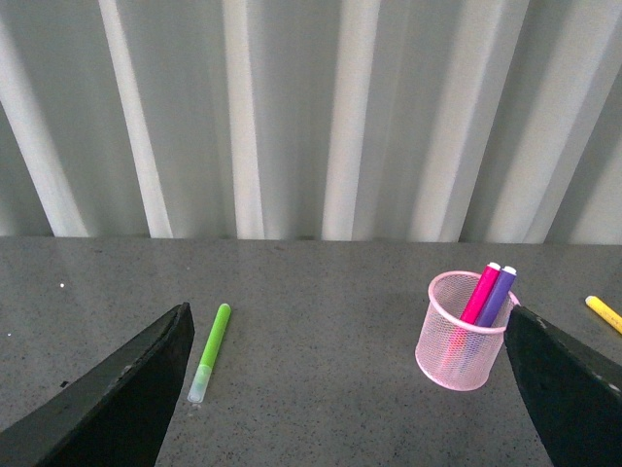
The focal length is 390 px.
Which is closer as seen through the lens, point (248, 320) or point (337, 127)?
point (248, 320)

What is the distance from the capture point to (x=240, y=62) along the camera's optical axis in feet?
1.65

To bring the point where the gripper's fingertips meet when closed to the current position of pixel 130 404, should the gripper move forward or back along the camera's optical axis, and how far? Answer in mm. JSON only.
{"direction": "back", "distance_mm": 31}

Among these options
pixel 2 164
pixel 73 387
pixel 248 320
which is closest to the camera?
pixel 73 387

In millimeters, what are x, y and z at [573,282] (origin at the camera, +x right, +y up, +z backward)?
(408, -67, -597)

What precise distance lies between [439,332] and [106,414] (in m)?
0.37

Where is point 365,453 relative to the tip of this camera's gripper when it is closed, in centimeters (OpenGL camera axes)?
(4.1, -17.2, -24.6)

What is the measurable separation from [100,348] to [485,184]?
24.68 inches

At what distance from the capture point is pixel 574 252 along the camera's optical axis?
0.67m

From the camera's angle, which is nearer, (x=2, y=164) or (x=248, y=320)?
(x=248, y=320)

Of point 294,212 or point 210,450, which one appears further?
point 294,212

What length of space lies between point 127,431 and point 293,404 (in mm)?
343

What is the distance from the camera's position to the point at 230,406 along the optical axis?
0.38 metres

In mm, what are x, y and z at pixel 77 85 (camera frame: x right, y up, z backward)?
(-329, 217, -540)

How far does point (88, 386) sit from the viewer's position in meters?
0.07

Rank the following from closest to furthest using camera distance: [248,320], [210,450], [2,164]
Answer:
[210,450]
[248,320]
[2,164]

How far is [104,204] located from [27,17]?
277 millimetres

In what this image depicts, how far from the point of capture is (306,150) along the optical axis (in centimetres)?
61.9

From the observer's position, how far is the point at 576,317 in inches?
20.71

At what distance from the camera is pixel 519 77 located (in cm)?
57.1

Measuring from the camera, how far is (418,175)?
647 millimetres

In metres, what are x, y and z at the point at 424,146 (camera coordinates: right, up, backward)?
(0.181, 0.148, -0.618)

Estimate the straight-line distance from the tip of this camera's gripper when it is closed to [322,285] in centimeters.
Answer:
45.9

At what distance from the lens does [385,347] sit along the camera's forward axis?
460 mm

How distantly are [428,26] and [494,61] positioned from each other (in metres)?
0.10

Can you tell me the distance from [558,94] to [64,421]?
677 mm

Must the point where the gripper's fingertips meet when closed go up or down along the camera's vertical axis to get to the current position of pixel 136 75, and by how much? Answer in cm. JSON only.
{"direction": "up", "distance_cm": 23.3}
